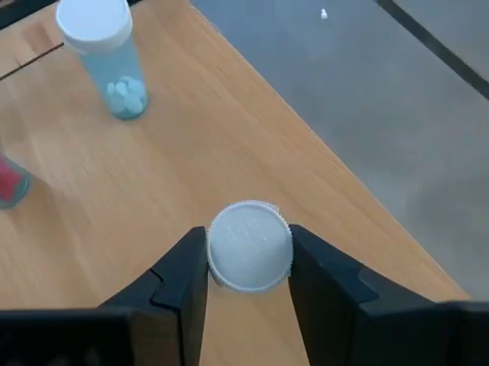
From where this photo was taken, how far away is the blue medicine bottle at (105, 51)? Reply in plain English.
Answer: Maybe 111 millimeters.
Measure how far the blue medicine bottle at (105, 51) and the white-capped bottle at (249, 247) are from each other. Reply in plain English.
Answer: Close to 81 millimeters.
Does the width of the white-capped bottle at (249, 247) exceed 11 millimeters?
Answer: Yes
